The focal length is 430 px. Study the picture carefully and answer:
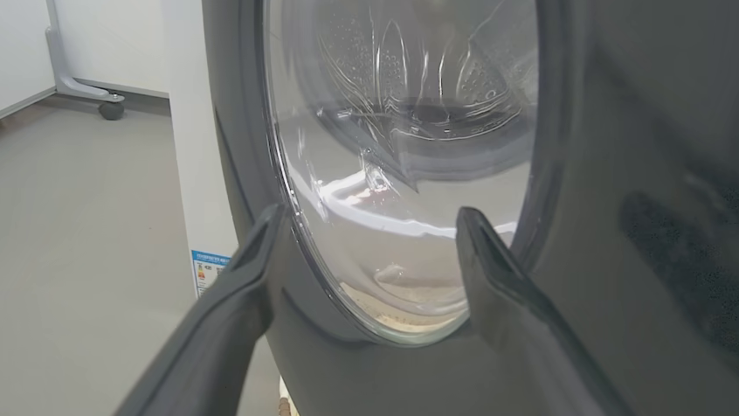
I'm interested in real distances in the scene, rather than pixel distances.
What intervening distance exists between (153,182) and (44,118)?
51.1cm

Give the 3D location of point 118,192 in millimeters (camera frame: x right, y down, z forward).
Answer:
(-548, -33, 918)

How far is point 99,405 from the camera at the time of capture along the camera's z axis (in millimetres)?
542

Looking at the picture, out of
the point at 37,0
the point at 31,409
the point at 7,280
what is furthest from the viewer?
the point at 37,0

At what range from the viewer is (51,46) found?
1120 millimetres

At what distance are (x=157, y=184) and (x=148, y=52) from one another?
432mm

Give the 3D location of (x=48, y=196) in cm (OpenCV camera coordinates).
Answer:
(-67.7, -2.5, 88.1)

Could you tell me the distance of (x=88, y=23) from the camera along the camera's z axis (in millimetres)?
1110

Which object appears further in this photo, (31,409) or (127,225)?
(127,225)

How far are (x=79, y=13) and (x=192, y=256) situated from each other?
37.15 inches

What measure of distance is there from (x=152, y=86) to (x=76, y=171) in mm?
353

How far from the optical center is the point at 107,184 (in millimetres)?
942

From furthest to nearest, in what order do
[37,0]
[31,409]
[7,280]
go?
[37,0]
[7,280]
[31,409]

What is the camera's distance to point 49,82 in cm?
114.4

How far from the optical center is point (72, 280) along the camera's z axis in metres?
0.70

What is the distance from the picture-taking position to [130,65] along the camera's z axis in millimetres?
1164

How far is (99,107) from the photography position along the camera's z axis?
3.980ft

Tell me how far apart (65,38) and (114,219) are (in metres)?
0.67

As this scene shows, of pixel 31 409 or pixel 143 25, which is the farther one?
pixel 143 25

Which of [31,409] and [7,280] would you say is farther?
[7,280]

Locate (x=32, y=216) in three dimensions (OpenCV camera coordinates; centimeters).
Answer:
(-66.4, 1.7, 82.3)

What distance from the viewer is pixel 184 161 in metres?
0.51

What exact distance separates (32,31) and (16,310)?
806 millimetres
